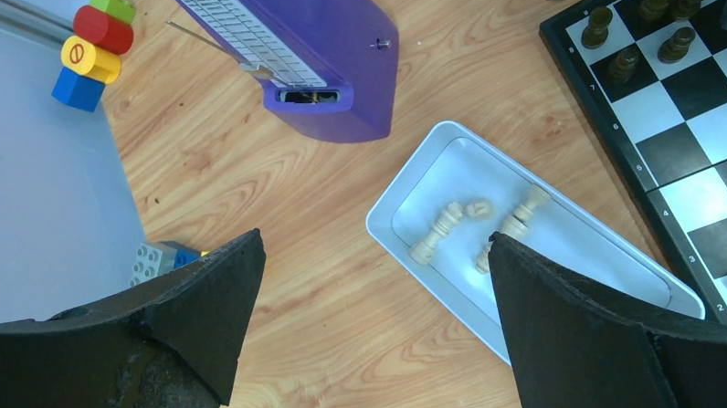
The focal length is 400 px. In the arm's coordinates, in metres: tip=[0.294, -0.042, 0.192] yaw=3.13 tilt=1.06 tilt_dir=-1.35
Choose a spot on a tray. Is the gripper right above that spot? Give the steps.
Tray: pixel (588, 265)
Spot straight below the gripper: (463, 243)
Gap right in the image ≈ 0.088 m
Gap up in the image ≈ -0.015 m
Image right, in the arm's axes = (cos(yaw), sin(yaw)) = (cos(3.13), sin(3.13)) = (-1.000, 0.012)
Image up, in the arm's axes = (-sin(yaw), cos(yaw)) = (-0.012, -1.000)
Move = gap right · image right + gap up · image up = 0.088 · (-1.000, 0.012) + (-0.015) · (-0.012, -1.000) = (-0.088, 0.016) m
Goal = tip + move = (0.294, -0.042) + (-0.088, 0.016) = (0.206, -0.026) m
Length of the move = √((-0.088)² + 0.016²) = 0.089 m
Lined up (within 0.02 m)? 0.089 ≥ 0.02, so no
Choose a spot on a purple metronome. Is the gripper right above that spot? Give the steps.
Purple metronome: pixel (314, 53)
Spot straight below the gripper: (463, 243)
Gap right in the image ≈ -0.069 m
Gap up in the image ≈ 0.116 m
Image right, in the arm's axes = (cos(yaw), sin(yaw)) = (cos(3.13), sin(3.13)) = (-1.000, 0.012)
Image up, in the arm's axes = (-sin(yaw), cos(yaw)) = (-0.012, -1.000)
Move = gap right · image right + gap up · image up = -0.069 · (-1.000, 0.012) + 0.116 · (-0.012, -1.000) = (0.068, -0.117) m
Goal = tip + move = (0.294, -0.042) + (0.068, -0.117) = (0.362, -0.159) m
Length of the move = √(0.068² + (-0.117)²) = 0.135 m
Lined up (within 0.02 m)? 0.135 ≥ 0.02, so no
